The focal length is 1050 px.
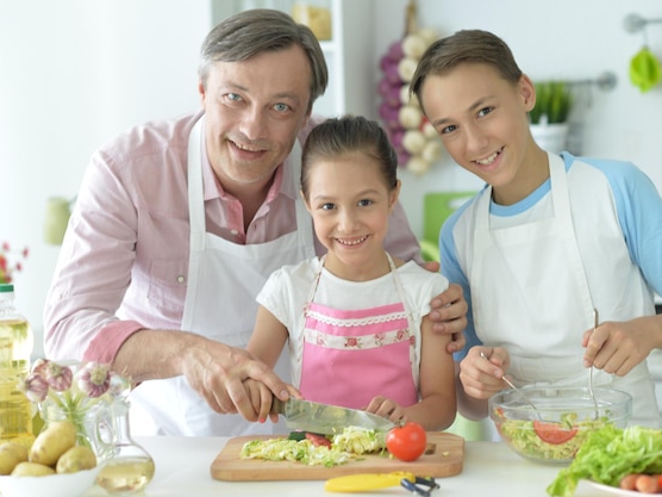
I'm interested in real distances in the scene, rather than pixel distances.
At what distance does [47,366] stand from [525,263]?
91 centimetres

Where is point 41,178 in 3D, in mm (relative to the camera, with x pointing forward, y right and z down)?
(3528, -966, -234)

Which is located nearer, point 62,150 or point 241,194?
point 241,194

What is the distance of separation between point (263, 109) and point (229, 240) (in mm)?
309

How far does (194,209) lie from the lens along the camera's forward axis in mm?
2139

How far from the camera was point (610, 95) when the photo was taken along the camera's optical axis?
348 cm

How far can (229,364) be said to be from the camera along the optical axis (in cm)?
168

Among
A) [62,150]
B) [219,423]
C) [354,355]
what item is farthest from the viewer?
[62,150]

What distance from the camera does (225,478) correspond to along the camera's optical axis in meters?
1.57

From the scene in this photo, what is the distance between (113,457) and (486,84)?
93 cm

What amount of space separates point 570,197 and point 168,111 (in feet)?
5.30

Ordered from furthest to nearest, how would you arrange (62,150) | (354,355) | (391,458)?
(62,150) → (354,355) → (391,458)

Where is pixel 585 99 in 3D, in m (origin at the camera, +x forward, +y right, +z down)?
(3.50, 0.85, -0.50)

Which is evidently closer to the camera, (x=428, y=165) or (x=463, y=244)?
(x=463, y=244)

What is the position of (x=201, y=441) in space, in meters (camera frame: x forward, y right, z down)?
(1.81, -0.22, 0.33)

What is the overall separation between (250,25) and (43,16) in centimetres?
170

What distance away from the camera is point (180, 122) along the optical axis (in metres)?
2.24

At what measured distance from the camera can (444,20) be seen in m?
3.64

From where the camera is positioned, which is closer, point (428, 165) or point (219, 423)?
point (219, 423)

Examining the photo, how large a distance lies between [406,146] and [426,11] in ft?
1.57

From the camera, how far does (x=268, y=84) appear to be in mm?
2004

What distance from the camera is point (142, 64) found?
323cm

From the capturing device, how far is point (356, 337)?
6.21ft
